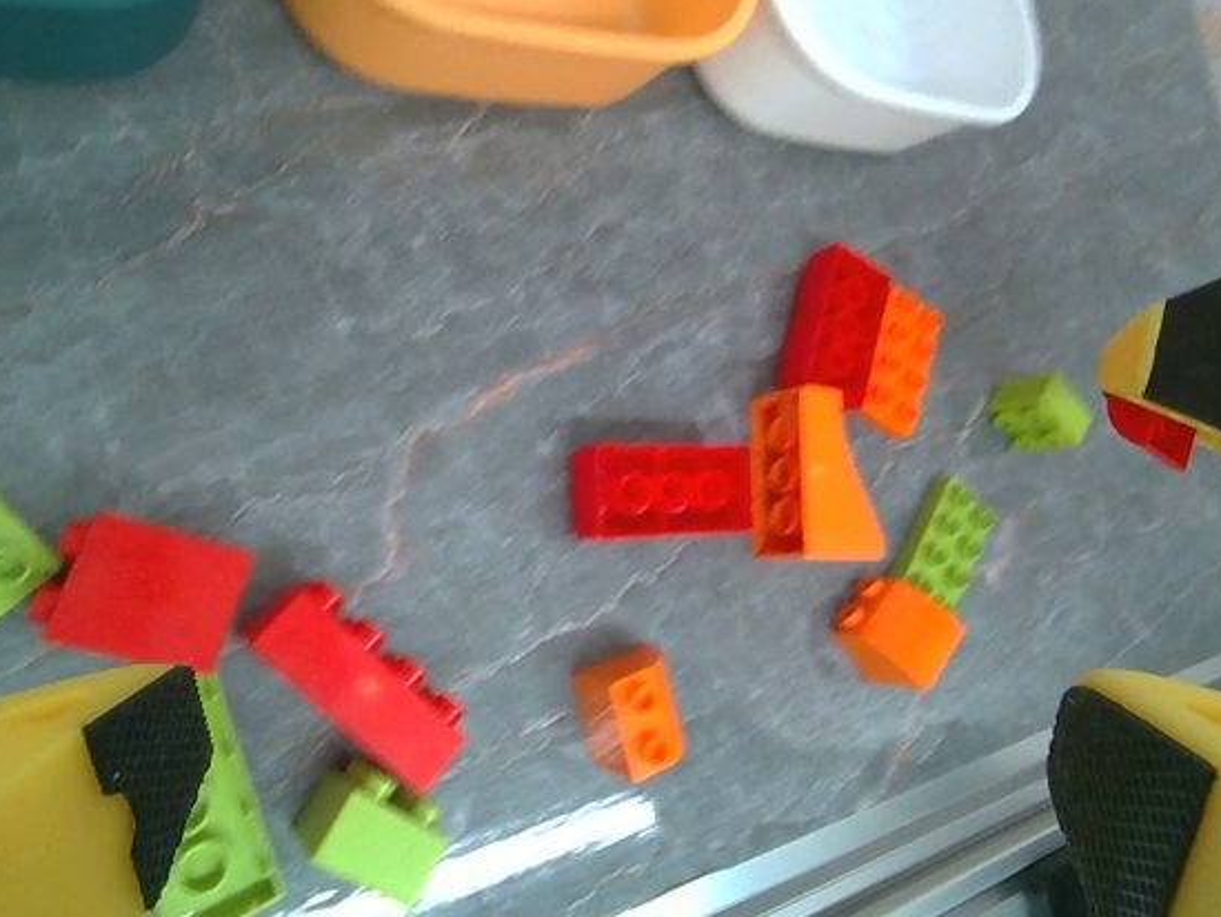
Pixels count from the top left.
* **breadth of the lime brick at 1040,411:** 4.3cm
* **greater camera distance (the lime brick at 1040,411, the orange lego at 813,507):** The lime brick
